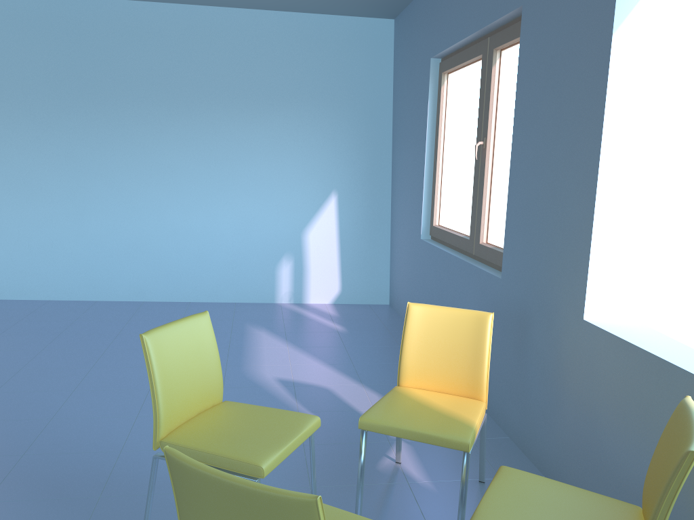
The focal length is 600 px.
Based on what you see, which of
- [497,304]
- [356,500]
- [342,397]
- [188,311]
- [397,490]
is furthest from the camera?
[188,311]

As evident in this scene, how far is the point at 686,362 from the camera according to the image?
68.3 inches

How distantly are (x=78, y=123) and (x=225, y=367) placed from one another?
8.72 ft

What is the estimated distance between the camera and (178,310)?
4.91 m

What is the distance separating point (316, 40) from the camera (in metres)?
5.20

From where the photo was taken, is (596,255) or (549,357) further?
(549,357)

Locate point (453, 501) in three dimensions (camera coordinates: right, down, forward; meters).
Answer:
(0.40, 0.91, 2.27)

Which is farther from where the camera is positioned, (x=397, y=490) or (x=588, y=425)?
(x=397, y=490)

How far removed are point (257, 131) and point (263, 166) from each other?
0.98ft

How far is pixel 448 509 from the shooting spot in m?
2.21

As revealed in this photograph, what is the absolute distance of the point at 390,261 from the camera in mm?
5334

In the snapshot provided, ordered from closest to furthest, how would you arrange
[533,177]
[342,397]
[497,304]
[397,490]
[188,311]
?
[397,490]
[533,177]
[497,304]
[342,397]
[188,311]

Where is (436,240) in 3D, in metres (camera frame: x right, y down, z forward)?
(0.63, -0.14, 4.23)

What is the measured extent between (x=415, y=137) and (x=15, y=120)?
3.22 meters

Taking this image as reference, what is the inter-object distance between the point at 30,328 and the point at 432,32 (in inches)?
138

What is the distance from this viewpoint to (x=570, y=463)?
7.43ft

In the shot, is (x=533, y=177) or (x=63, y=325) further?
(x=63, y=325)

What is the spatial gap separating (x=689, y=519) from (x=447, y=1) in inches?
126

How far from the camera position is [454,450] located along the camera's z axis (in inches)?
105

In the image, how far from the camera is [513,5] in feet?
9.26

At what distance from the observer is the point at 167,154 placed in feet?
16.6

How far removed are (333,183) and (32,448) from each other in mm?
3313

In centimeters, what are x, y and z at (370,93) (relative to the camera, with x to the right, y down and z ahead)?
(21, -146, 529)
